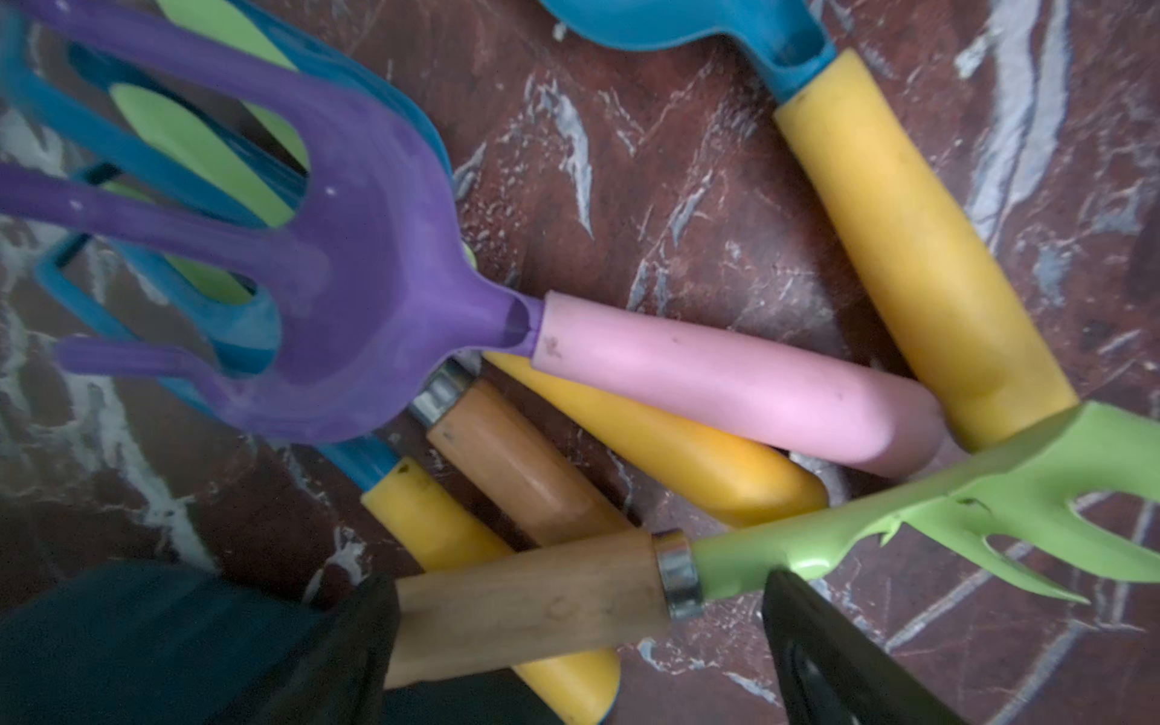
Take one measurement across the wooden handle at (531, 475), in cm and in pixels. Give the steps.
Real size ~ 2.2 cm
Endpoints: (500, 508), (557, 450)
Size in pixels = sqrt((557 - 500)**2 + (508 - 450)**2) = 81 px
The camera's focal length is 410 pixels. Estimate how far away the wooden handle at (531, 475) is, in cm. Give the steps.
Depth = focal length * real size / size in pixels = 410 * 2.2 / 81 = 11.1 cm
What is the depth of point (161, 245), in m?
0.084
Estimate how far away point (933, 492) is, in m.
0.090
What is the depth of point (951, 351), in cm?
9.9
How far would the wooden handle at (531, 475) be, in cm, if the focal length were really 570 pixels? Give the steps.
Depth = focal length * real size / size in pixels = 570 * 2.2 / 81 = 15.5 cm
